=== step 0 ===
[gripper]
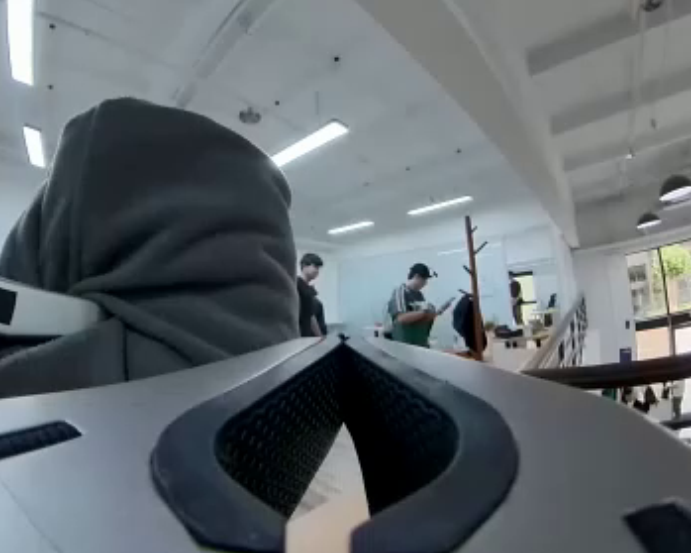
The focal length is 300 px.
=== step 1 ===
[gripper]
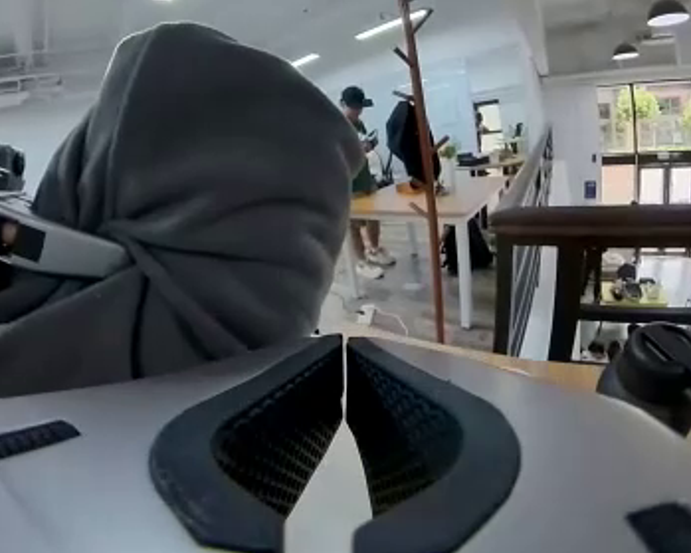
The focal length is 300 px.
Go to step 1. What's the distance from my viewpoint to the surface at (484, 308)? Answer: Estimated at 6.5 feet.
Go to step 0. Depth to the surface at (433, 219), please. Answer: Its depth is about 19.6 feet.
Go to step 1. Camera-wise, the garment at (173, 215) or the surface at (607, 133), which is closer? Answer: I'd say the garment at (173, 215).
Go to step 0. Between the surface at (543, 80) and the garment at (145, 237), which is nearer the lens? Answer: That's the garment at (145, 237).
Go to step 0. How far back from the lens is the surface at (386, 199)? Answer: The camera is 20.2 feet from the surface at (386, 199).
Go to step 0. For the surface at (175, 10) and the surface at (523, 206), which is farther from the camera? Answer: The surface at (523, 206).
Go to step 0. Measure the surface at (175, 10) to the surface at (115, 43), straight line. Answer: They're about 2.4 feet apart.
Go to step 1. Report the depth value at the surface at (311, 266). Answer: It's about 0.6 feet away.
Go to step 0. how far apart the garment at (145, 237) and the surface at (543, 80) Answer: They're about 13.6 feet apart.
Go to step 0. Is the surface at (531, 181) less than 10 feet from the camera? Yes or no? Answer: Yes
